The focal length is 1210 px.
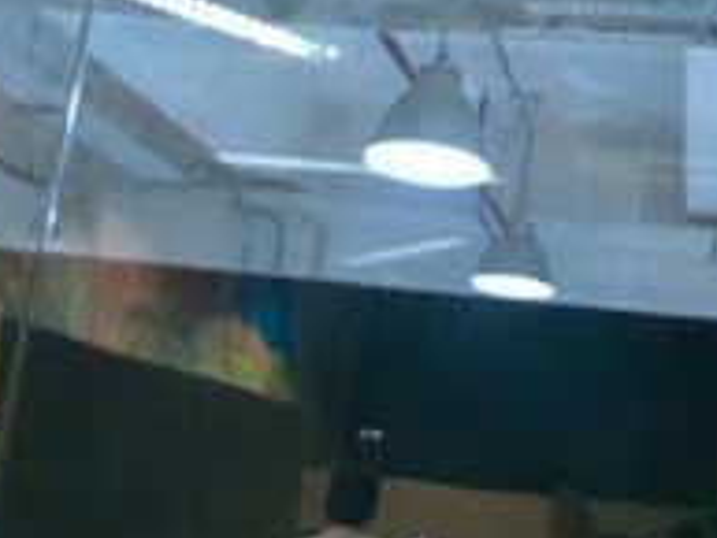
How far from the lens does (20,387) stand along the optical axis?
1057mm

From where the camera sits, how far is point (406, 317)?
99.7cm

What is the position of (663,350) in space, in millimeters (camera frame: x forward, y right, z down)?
(944, 245, 66)

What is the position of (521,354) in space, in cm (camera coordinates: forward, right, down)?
(97.2, 13.5, 7.0)

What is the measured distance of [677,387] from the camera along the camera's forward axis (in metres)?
0.94

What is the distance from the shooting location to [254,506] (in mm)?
1000

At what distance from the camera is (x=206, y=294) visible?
3.404 feet

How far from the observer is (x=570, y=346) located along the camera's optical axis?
0.96 meters

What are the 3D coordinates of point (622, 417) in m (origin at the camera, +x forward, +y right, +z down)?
(0.949, 0.213, 0.120)

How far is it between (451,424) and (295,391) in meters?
0.13

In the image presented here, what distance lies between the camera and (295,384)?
101.2 cm

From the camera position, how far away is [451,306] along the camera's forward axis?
987 mm

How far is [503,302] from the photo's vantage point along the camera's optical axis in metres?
0.97
